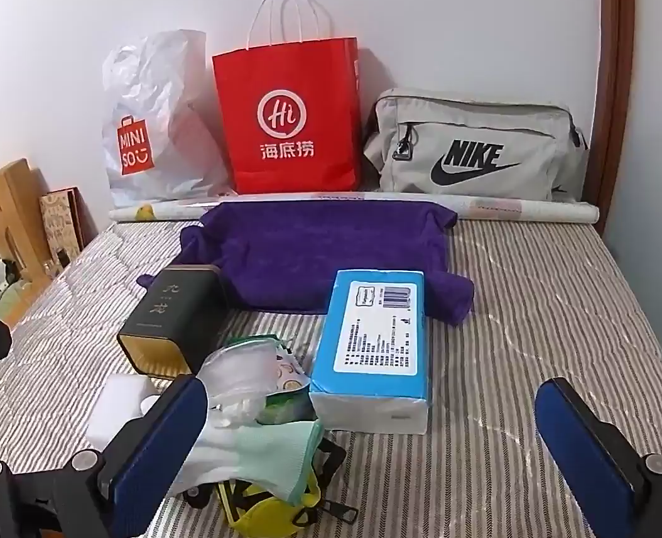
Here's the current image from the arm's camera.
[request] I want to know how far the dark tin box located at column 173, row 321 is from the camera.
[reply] 35.0 cm
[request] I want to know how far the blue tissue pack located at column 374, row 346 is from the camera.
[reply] 30.7 cm
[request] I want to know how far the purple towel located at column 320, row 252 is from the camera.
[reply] 52.7 cm
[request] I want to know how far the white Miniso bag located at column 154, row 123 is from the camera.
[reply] 58.5 cm
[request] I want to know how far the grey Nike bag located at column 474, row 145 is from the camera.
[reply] 55.2 cm
